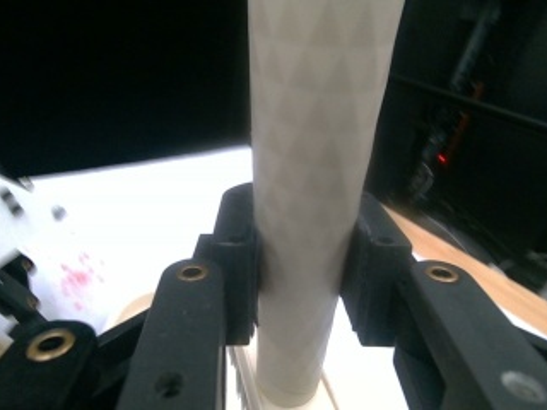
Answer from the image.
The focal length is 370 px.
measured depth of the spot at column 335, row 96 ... 62mm
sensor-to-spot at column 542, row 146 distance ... 1512mm
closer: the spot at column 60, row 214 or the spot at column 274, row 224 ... The spot at column 274, row 224
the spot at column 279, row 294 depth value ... 90mm
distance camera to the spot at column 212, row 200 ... 456mm
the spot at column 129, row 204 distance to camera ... 418mm
